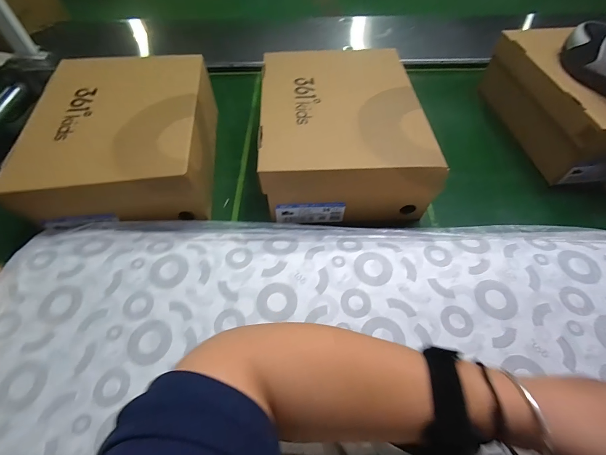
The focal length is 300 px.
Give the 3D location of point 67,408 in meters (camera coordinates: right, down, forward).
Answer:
(-0.236, 0.181, 0.302)

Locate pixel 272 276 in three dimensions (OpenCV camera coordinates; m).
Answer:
(-0.039, 0.062, 0.382)

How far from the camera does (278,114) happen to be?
1.460ft

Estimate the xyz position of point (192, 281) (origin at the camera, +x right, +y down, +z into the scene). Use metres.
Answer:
(-0.140, 0.068, 0.380)

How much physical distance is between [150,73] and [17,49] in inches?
16.99

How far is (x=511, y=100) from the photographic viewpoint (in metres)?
0.578

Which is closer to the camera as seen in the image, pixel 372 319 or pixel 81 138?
pixel 372 319

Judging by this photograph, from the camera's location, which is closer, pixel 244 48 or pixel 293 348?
pixel 293 348

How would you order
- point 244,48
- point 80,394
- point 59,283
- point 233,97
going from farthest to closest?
point 244,48, point 233,97, point 59,283, point 80,394

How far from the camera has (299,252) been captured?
40.3 centimetres

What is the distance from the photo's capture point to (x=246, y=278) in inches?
15.02

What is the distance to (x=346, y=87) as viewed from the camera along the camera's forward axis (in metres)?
0.484

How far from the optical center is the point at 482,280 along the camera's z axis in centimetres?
37.4

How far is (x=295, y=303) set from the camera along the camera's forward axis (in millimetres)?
365

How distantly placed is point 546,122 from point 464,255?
0.318 meters

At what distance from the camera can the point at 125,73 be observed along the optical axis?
504mm

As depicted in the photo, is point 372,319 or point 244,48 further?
point 244,48

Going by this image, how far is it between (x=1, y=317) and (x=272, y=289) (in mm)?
315

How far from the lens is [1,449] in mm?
280

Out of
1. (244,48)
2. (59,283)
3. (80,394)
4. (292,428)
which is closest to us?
(292,428)

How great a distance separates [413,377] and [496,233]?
0.326m

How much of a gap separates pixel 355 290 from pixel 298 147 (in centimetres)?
21.3

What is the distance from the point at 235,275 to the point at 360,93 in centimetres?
33.8
